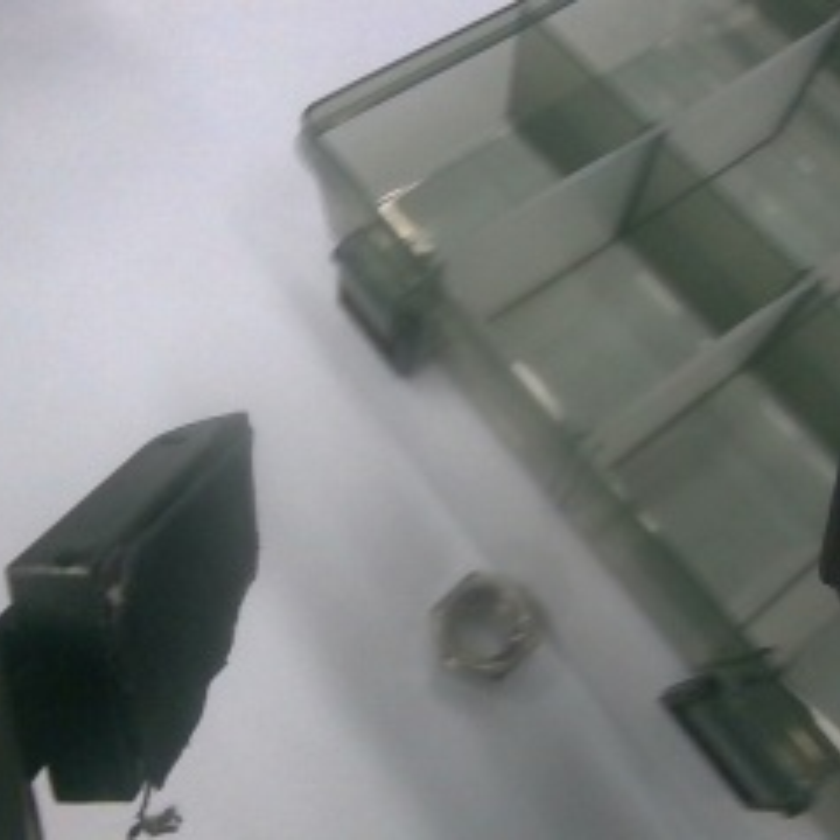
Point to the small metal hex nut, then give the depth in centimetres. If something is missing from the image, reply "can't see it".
(x=488, y=628), 17 centimeters
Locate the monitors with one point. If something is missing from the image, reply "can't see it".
can't see it
